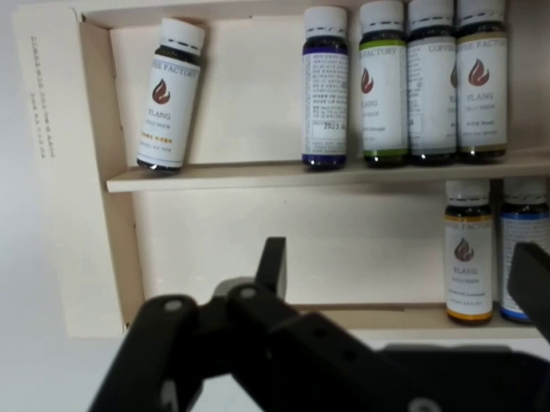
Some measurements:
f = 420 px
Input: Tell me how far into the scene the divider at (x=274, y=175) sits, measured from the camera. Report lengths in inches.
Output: 8.6 inches
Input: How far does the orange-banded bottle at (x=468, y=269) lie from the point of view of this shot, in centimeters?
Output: 22.0 centimeters
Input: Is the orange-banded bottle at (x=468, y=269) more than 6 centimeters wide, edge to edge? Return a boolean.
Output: False
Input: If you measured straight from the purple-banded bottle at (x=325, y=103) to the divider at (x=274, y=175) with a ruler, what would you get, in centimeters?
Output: 4.5 centimeters
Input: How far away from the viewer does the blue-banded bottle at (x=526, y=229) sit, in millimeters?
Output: 213 millimeters
